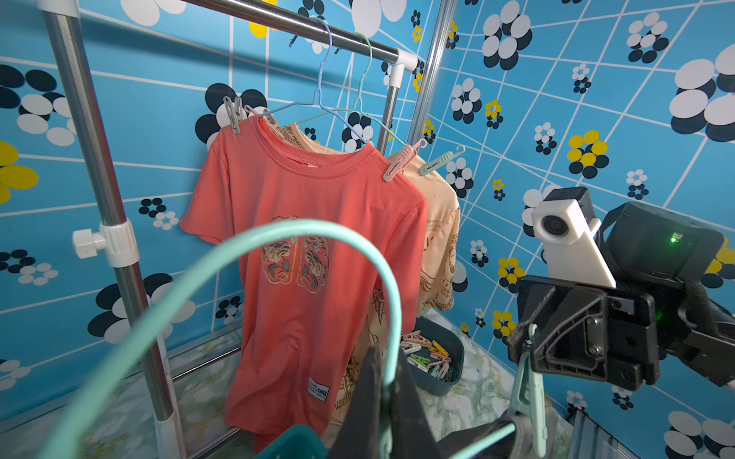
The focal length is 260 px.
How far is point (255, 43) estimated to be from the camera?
49.3cm

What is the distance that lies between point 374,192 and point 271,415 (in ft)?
1.491

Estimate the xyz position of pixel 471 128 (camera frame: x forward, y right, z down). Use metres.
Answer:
(0.783, 0.280, -0.248)

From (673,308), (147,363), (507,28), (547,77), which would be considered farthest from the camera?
(507,28)

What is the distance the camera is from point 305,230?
6.6 centimetres

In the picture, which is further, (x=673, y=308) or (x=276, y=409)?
(x=276, y=409)

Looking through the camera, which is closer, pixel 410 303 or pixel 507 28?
pixel 410 303

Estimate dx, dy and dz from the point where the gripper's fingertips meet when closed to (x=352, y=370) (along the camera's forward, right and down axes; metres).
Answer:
(0.487, -0.061, 0.278)

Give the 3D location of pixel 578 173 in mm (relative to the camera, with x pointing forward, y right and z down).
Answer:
(617, 476, -95)

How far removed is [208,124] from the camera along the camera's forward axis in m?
0.492

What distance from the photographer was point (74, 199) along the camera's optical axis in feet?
1.333

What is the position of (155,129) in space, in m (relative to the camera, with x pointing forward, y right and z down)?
(0.440, -0.385, -0.139)

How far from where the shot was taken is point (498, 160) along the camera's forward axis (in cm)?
74.3

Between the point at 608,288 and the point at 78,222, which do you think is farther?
the point at 78,222

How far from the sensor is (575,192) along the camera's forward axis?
22.3 centimetres

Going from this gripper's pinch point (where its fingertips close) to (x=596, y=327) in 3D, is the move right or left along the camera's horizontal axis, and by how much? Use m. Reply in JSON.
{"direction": "right", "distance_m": 0.172}

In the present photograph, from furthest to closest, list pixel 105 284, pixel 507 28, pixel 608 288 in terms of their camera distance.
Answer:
pixel 507 28 > pixel 105 284 > pixel 608 288

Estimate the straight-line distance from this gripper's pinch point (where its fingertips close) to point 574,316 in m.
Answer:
0.185

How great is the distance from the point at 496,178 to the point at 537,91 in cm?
22.5

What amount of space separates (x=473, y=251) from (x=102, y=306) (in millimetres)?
906

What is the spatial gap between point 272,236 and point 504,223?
800 millimetres

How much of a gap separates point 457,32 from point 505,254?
64.1 cm

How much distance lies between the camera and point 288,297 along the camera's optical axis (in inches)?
19.63

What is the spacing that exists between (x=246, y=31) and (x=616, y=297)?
0.642 m

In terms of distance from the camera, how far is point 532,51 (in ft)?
2.121

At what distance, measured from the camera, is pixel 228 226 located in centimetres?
51.8

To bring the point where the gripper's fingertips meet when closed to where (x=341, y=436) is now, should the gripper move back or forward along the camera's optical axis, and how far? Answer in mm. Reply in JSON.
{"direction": "back", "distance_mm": 36}
